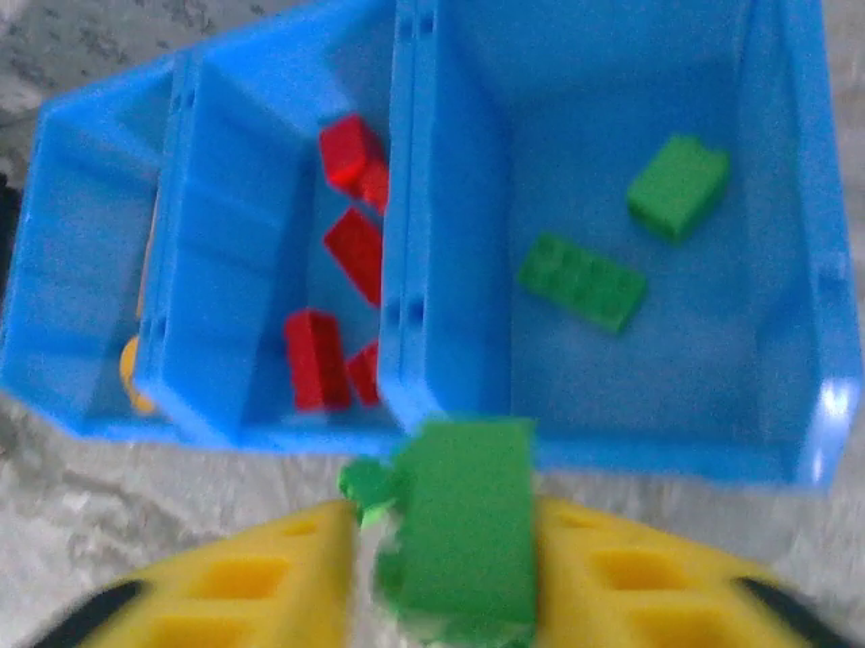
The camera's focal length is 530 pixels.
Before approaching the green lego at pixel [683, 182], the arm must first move 12 centimeters right and 3 centimeters up.
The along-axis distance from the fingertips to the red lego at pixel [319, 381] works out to 21 centimeters.
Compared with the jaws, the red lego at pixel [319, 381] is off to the left.
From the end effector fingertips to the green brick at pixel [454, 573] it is 2 centimeters.
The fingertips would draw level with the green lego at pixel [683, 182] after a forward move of 19 centimeters.
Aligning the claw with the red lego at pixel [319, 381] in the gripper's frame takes 7 centimeters left and 10 centimeters down.
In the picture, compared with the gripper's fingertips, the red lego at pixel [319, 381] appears higher.
